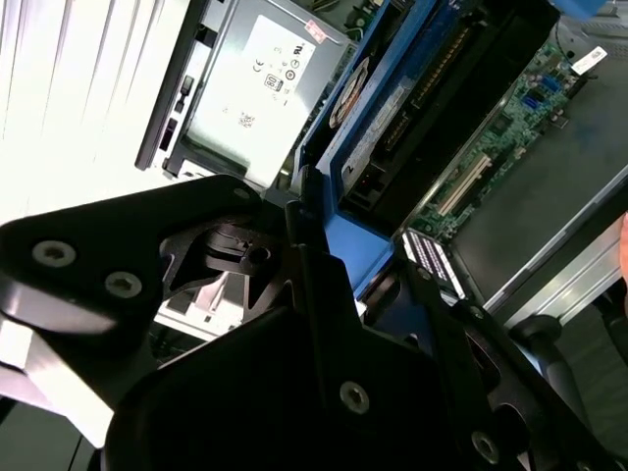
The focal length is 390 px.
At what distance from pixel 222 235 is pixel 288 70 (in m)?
0.204

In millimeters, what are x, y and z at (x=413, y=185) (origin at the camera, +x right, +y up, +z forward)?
(34, 16, 132)

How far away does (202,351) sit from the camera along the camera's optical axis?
69mm

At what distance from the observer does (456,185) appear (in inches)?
18.18

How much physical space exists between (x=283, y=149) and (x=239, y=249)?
20.7 centimetres

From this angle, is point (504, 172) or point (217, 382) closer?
point (217, 382)

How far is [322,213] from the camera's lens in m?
0.138

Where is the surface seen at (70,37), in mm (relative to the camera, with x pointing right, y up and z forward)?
(-257, 207, 406)

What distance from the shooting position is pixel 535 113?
1.390 ft

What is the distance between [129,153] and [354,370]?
47.8 centimetres

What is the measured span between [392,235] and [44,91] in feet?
1.552

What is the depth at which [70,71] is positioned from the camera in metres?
0.423

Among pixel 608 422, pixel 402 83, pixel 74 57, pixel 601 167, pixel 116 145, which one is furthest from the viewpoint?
pixel 608 422

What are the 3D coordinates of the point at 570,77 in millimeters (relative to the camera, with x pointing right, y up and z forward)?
(270, 164, 402)

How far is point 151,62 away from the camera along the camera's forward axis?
418mm

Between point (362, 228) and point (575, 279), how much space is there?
1.872ft

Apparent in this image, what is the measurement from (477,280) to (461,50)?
344 mm

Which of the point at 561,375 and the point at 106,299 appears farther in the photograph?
the point at 561,375

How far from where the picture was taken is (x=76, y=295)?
0.063 meters

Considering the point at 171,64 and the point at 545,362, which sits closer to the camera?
the point at 171,64

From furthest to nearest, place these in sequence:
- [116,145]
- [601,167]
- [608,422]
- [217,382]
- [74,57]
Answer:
[608,422] → [116,145] → [74,57] → [601,167] → [217,382]

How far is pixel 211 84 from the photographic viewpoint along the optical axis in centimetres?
27.7

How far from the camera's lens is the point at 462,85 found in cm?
11.6
